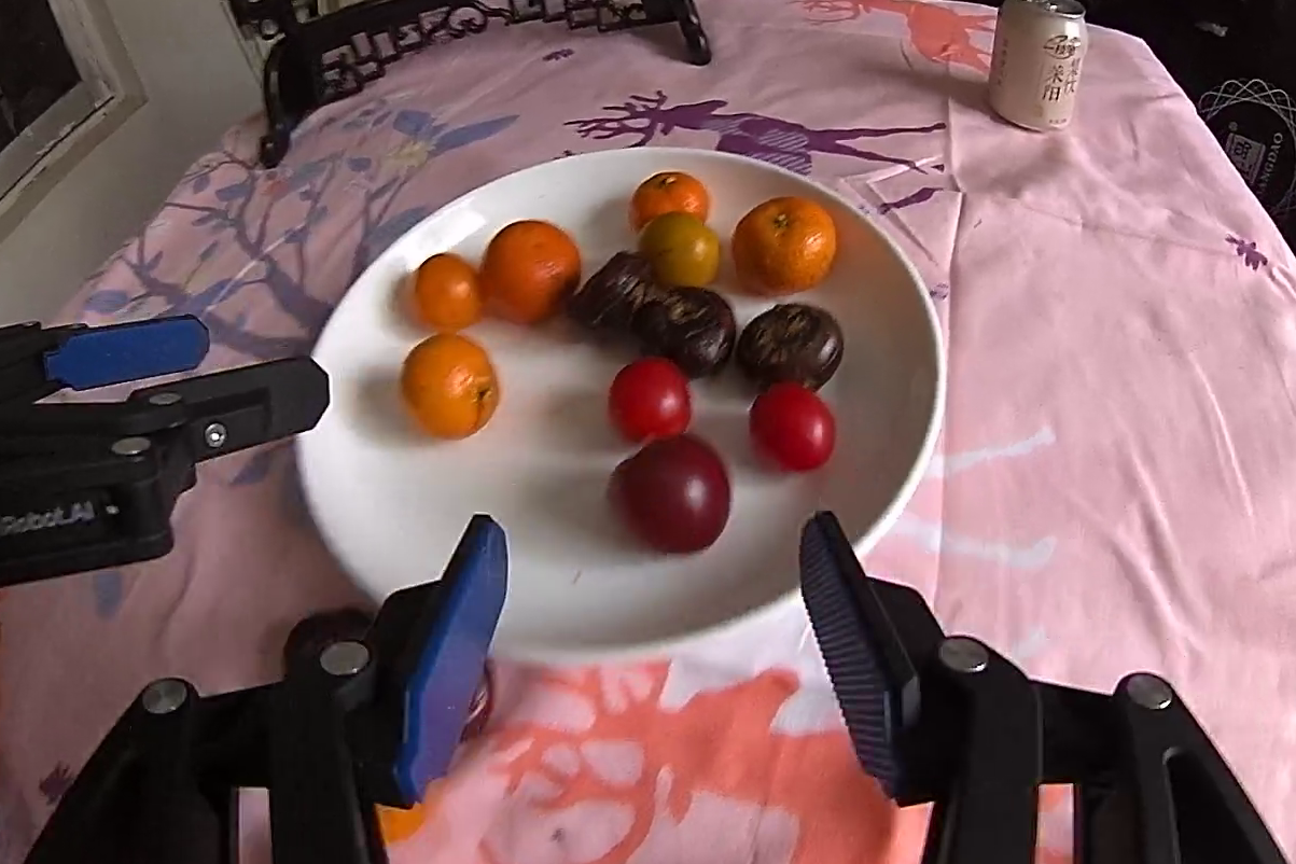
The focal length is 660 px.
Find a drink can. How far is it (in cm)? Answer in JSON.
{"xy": [1034, 58], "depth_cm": 33.8}
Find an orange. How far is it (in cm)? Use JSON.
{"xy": [532, 267], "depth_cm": 27.4}
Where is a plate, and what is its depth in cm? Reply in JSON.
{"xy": [394, 496], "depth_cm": 23.9}
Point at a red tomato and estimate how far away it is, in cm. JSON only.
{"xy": [789, 418], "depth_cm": 21.7}
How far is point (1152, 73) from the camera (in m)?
0.418
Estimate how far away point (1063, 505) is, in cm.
20.7
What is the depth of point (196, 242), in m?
0.422
